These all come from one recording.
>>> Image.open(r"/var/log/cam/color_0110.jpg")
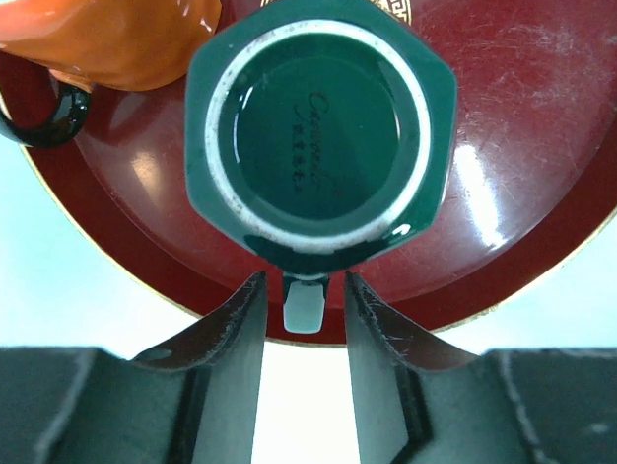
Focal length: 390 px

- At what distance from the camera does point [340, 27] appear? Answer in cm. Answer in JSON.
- {"answer_cm": 9.3}
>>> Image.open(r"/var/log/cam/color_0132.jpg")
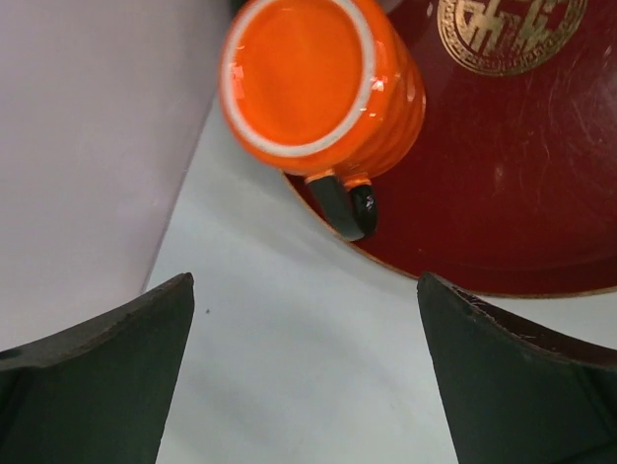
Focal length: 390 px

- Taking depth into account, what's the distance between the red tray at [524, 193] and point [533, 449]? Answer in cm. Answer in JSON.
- {"answer_cm": 16.1}
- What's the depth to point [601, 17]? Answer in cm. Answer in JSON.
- {"answer_cm": 18.2}
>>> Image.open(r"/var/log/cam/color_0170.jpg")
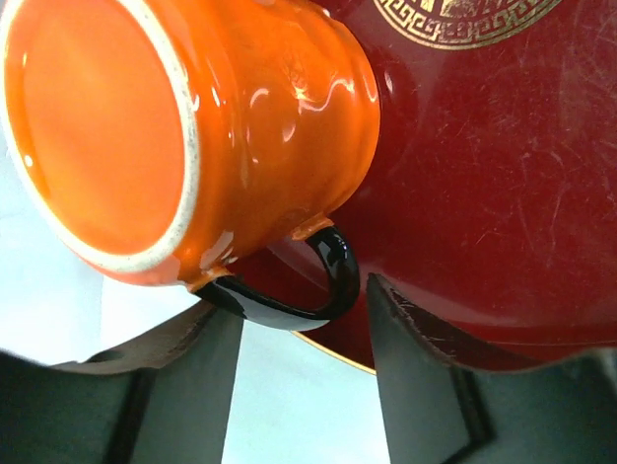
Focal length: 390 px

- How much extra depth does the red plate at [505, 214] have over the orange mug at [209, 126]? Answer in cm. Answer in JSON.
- {"answer_cm": 4.9}
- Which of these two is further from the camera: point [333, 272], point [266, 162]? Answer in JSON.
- {"answer": "point [333, 272]"}
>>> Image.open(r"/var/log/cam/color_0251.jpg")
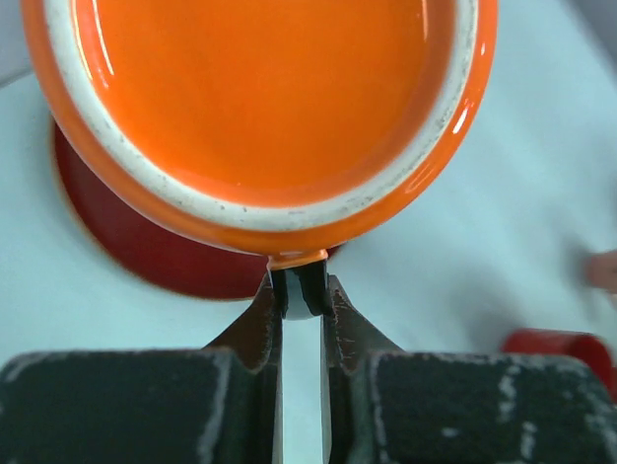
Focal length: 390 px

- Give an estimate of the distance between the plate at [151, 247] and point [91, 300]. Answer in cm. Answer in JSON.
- {"answer_cm": 6.6}
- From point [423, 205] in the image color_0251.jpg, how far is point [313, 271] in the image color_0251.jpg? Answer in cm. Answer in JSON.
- {"answer_cm": 35.9}
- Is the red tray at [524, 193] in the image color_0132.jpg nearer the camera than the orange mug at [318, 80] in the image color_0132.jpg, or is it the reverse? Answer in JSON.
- {"answer": "orange mug"}
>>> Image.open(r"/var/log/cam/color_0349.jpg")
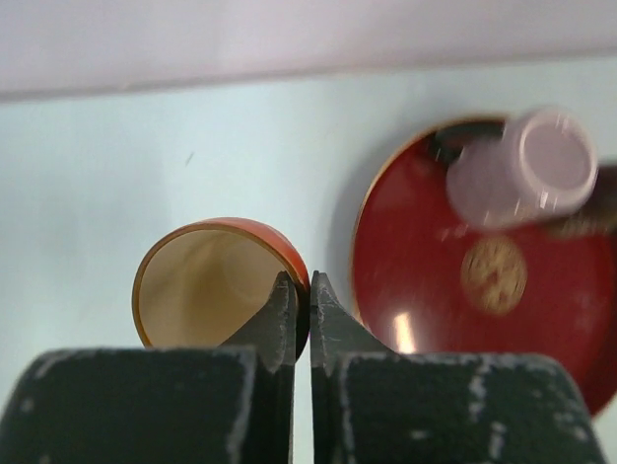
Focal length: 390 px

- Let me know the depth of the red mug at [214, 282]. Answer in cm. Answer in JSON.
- {"answer_cm": 16.5}
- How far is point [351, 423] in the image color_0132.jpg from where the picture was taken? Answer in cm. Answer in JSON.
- {"answer_cm": 26.2}
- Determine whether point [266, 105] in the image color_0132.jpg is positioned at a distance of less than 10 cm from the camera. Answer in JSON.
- {"answer": false}
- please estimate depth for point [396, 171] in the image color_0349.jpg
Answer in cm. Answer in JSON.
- {"answer_cm": 35.3}
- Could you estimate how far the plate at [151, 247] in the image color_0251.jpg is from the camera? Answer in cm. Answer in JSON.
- {"answer_cm": 34.8}
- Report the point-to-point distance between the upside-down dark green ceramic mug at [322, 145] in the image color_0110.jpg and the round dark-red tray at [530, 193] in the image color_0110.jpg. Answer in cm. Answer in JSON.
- {"answer_cm": 13.2}
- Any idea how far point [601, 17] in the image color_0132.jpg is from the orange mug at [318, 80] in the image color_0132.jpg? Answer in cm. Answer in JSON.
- {"answer_cm": 14.5}
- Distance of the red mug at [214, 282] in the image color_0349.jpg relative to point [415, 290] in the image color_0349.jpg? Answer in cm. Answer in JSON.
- {"answer_cm": 23.0}
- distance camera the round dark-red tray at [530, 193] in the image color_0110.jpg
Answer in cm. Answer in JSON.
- {"answer_cm": 18.5}
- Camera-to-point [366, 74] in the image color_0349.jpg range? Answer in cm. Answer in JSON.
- {"answer_cm": 37.0}
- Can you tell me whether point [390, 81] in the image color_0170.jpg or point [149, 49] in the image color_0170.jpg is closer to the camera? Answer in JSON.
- {"answer": "point [149, 49] in the image color_0170.jpg"}
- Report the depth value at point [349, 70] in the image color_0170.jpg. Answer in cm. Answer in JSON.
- {"answer_cm": 11.9}
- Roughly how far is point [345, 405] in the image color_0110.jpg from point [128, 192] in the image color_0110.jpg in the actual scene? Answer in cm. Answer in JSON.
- {"answer_cm": 16.6}
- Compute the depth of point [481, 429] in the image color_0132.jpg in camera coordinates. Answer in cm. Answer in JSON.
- {"answer_cm": 9.5}
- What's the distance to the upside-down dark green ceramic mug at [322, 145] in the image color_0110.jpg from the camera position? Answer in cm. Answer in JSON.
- {"answer_cm": 10.4}
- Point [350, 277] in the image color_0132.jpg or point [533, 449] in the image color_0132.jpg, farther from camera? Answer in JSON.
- {"answer": "point [350, 277] in the image color_0132.jpg"}
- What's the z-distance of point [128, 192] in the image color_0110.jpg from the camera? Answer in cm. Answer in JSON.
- {"answer_cm": 19.6}
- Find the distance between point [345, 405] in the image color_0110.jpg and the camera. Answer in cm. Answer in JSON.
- {"answer_cm": 21.9}
